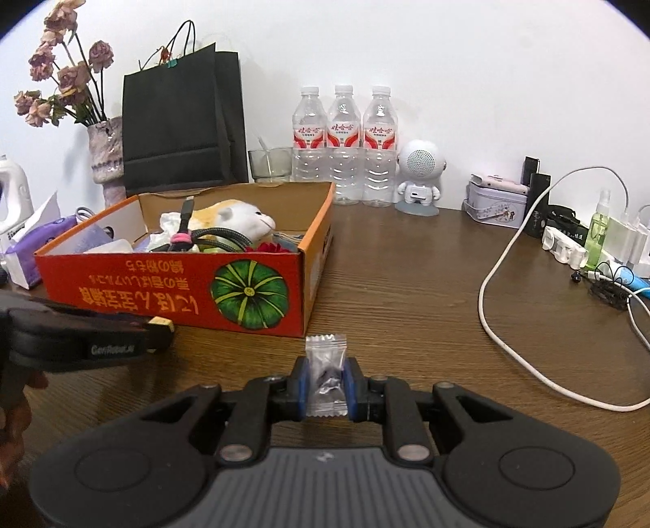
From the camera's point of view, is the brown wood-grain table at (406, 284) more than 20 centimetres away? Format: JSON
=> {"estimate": true}
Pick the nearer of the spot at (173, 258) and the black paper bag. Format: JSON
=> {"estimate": "spot at (173, 258)"}
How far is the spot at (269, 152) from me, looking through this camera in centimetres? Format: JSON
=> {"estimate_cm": 54.7}
